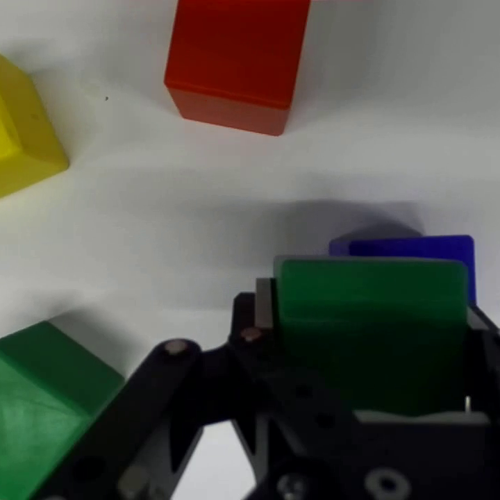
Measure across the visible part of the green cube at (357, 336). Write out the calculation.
Actual size ≈ 5.1 cm
Endpoints: (281, 335), (463, 338)
Apparent size = √((463 - 281)² + (338 - 335)²) = 182 px
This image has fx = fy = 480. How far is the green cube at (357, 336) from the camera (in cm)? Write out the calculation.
Distance = focal length × actual size / apparent size = 480 × 5.1 / 182 = 13.5 cm
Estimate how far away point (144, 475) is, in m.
0.080
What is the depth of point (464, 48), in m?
0.231
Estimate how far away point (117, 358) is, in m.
0.233
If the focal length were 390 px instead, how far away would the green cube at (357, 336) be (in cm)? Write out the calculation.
Distance = focal length × actual size / apparent size = 390 × 5.1 / 182 = 10.9 cm
